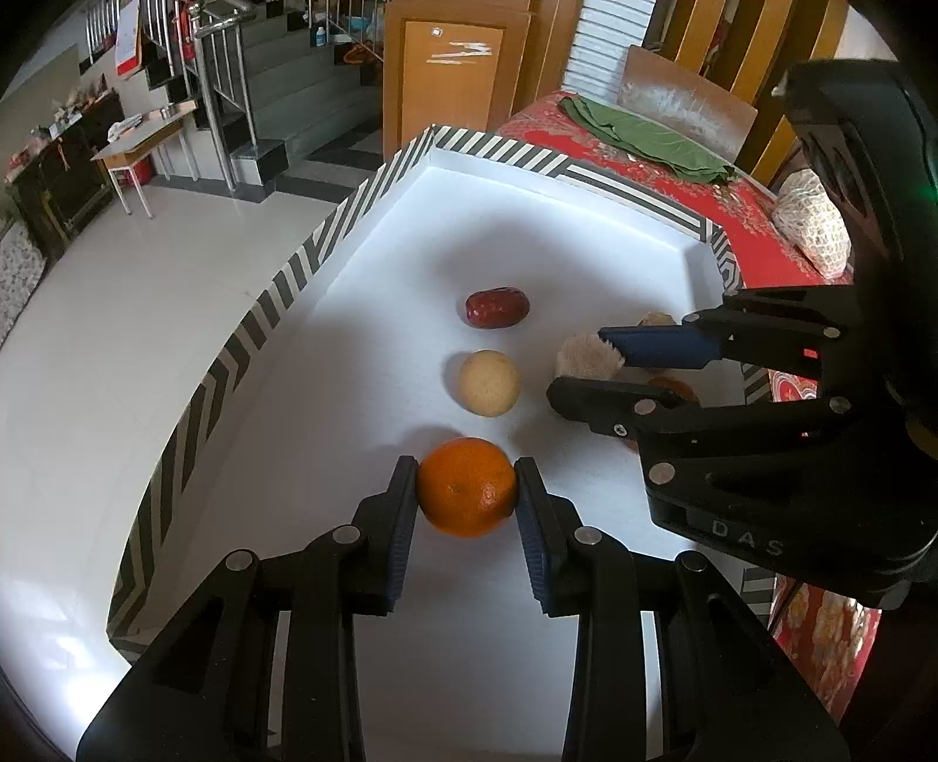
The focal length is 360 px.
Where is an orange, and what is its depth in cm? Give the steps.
Position in the image: (467, 485)
Edge pixels: (444, 442), (488, 531)
Span in pixels = sqrt((488 - 444)^2 + (531 - 442)^2) = 99 px
Actual span ≈ 3.1 cm
Depth = focal length * actual span / span in pixels = 360 * 3.1 / 99 = 11.3 cm
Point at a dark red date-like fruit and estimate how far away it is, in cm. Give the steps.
Position in the image: (496, 308)
Edge pixels: (494, 289), (501, 328)
Span in pixels = sqrt((501 - 494)^2 + (328 - 289)^2) = 40 px
Actual span ≈ 1.8 cm
Depth = focal length * actual span / span in pixels = 360 * 1.8 / 40 = 16.2 cm
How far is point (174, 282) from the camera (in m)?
1.093
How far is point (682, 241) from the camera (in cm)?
21.8
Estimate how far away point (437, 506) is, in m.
0.105
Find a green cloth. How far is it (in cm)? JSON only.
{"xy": [617, 128], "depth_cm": 33.0}
